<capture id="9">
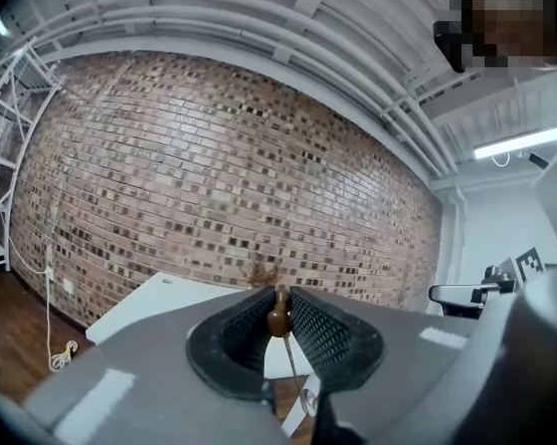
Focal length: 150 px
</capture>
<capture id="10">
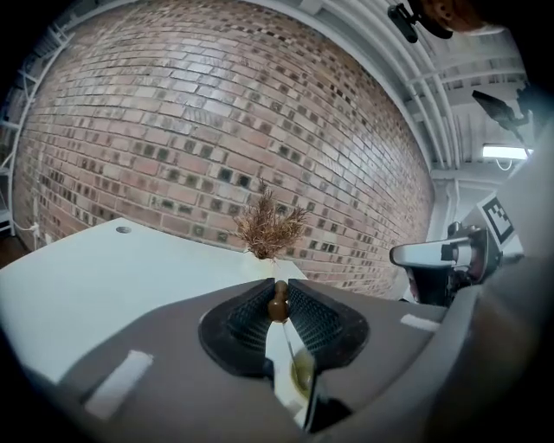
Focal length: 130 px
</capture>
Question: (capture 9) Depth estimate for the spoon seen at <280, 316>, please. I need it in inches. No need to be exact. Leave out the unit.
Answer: 4

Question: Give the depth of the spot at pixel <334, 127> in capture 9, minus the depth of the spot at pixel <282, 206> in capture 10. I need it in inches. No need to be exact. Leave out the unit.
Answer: 23

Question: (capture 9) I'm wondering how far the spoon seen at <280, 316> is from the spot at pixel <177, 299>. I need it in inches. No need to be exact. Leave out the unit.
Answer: 28

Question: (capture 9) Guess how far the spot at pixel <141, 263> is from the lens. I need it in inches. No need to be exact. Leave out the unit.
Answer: 27

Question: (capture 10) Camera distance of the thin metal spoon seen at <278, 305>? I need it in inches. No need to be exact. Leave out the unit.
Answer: 4

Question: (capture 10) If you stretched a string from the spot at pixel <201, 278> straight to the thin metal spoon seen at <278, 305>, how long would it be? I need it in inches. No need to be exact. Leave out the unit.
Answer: 12

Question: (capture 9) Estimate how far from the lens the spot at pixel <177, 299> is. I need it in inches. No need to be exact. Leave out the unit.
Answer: 22

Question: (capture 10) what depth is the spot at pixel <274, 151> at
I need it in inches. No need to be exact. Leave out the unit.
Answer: 20

